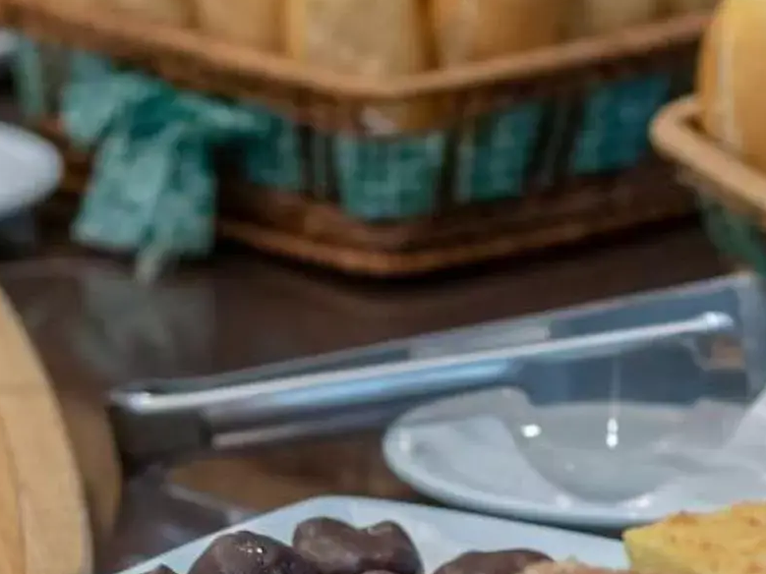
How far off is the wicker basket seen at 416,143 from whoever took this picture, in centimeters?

214.5 centimeters

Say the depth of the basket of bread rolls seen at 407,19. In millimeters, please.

2155 millimeters

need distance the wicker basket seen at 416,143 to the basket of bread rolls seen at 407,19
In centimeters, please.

4.7 centimeters

